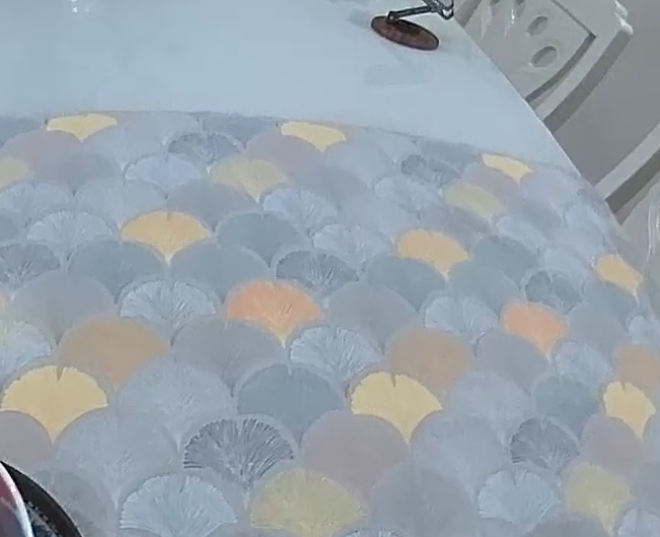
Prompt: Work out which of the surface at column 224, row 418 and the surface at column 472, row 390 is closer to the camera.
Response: surface at column 224, row 418

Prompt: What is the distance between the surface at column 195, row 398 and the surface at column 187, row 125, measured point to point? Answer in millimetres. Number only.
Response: 263

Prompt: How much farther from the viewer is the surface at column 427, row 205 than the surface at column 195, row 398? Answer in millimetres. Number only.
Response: 179

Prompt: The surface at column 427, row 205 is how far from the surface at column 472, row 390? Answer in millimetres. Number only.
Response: 174

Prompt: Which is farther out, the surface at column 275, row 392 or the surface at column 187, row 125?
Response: surface at column 187, row 125

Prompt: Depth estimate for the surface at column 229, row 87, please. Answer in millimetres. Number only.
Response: 583

